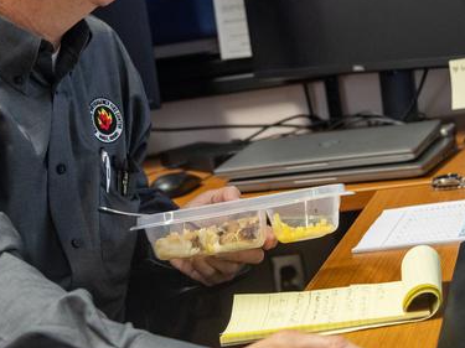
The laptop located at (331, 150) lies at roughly 222.1 cm from the camera.
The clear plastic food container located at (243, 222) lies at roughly 180.2 cm from the camera.
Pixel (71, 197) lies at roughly 184.7 cm from the camera.
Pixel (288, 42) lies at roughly 244.2 cm from the camera.
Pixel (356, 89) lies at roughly 252.4 cm from the camera.
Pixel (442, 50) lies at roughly 227.1 cm from the camera.
